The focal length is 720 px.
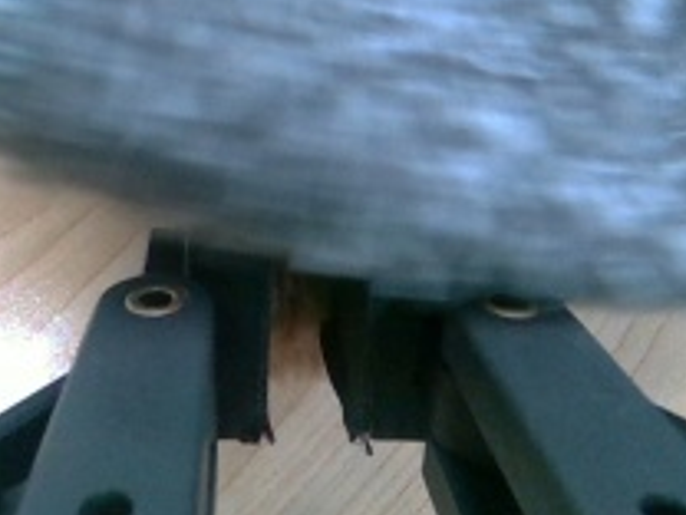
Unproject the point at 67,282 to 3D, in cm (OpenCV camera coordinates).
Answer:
(-5.5, 0.5, 13.7)

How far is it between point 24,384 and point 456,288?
0.084 metres

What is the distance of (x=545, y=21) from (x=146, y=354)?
2.59 inches

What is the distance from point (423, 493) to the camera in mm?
138

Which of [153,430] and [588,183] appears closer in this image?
[153,430]

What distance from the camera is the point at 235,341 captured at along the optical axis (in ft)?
0.279

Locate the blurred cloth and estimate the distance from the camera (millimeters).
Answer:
(371, 21), 83 millimeters

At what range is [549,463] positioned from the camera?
59 millimetres

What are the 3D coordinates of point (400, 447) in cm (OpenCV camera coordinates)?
(1.0, 3.6, 14.1)

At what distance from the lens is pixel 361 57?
82mm

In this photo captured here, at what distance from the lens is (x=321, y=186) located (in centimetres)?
8.0

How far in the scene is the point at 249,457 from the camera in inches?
5.20

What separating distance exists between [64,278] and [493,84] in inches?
3.61

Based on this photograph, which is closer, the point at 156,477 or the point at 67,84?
the point at 156,477

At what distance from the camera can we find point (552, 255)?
86 mm

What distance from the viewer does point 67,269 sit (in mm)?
139

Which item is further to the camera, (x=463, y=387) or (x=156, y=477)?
(x=463, y=387)

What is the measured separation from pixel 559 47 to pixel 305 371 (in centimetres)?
7.7
